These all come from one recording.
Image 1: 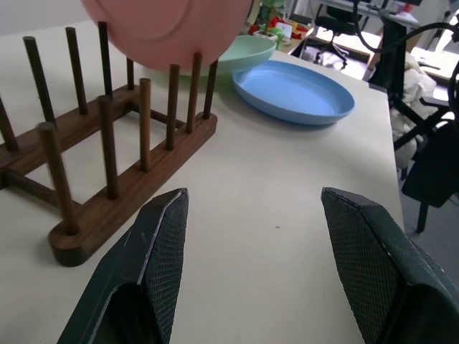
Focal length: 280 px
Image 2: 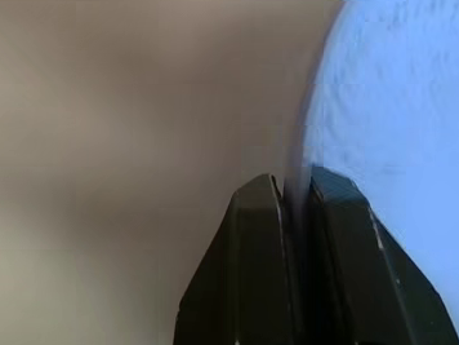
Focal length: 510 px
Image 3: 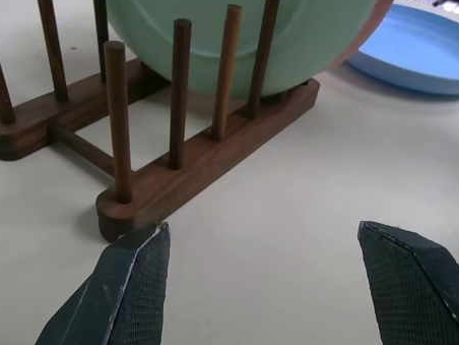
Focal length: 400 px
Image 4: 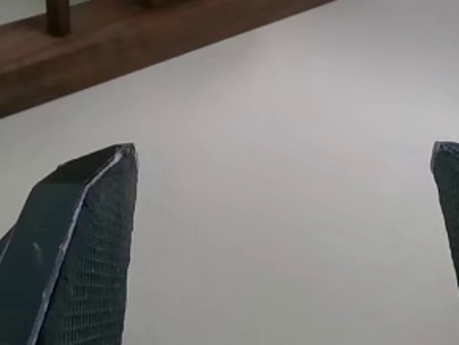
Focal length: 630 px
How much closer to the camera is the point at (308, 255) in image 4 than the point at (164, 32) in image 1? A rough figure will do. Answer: 4 cm
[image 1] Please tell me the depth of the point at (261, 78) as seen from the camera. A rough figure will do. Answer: approx. 48 cm
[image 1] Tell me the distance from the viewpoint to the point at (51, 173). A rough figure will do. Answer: approx. 15 cm
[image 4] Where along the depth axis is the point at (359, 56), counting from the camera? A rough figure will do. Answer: approx. 27 cm
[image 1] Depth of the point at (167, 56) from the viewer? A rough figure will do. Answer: approx. 26 cm
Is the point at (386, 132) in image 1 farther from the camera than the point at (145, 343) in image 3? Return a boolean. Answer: true
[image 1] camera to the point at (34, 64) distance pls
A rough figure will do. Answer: approx. 22 cm
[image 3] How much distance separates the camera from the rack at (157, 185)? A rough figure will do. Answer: approx. 21 cm
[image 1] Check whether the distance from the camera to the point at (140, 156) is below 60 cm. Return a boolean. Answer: true
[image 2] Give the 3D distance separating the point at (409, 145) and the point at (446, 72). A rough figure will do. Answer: approx. 3 cm
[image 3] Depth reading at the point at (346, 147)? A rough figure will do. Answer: approx. 30 cm
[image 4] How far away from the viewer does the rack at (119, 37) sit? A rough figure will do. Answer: approx. 22 cm
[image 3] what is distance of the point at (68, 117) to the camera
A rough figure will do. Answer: approx. 26 cm
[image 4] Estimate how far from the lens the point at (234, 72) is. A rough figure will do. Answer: approx. 25 cm
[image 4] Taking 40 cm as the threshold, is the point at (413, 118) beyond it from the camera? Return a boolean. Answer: false
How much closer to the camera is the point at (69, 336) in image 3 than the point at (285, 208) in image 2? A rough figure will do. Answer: 2 cm
